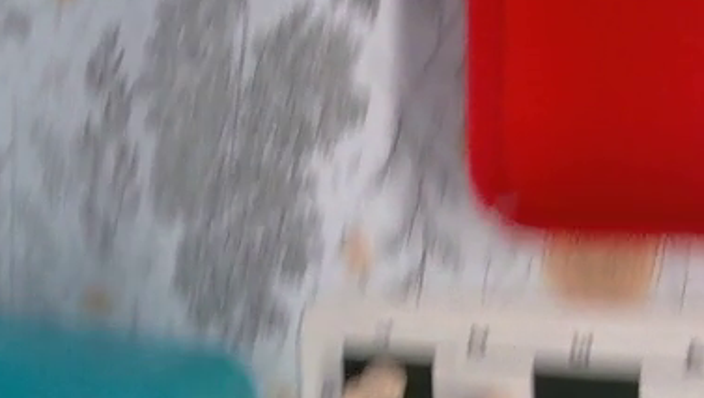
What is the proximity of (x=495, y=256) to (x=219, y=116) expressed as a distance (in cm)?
12.9

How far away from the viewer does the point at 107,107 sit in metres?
0.36

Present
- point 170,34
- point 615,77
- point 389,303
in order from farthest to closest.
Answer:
point 170,34 → point 389,303 → point 615,77

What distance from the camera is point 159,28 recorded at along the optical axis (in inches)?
13.71

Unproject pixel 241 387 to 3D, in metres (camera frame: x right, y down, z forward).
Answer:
(-0.045, 0.077, 0.330)

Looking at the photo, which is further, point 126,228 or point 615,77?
point 126,228

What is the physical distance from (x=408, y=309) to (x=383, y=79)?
0.290 feet

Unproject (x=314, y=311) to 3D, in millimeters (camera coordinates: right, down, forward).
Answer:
(-15, 45, 326)

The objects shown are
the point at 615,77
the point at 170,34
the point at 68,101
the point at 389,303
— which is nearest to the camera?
the point at 615,77

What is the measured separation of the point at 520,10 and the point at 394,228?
0.09 m

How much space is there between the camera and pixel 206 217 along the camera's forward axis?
344 mm

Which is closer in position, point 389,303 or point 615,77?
point 615,77

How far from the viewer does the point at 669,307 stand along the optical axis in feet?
0.90

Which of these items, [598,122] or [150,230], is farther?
[150,230]

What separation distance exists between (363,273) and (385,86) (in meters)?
0.07

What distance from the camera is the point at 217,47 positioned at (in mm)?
338

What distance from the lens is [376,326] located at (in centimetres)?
31.6

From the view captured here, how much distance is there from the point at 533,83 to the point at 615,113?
0.03 metres

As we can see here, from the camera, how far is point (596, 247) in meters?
0.28

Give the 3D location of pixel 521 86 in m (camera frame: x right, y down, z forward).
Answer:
(0.060, -0.040, 0.287)

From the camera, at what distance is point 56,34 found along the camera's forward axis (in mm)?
370

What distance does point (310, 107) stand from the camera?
0.32 m

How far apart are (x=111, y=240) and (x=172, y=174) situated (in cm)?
4.5
